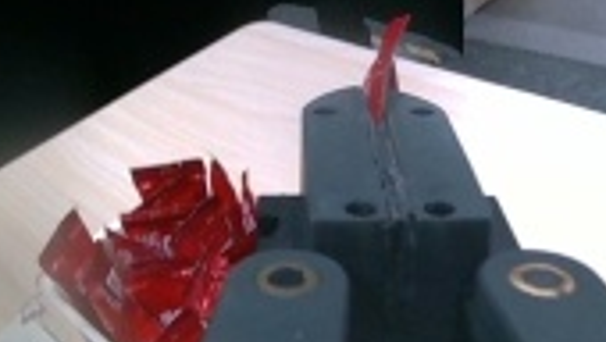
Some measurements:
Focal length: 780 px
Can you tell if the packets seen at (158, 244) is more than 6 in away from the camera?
Yes.
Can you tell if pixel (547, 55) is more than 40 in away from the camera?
Yes.
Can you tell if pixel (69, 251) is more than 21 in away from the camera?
No.
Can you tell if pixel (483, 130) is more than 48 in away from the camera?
No.
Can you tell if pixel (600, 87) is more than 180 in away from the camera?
No.
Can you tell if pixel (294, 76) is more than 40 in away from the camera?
No.
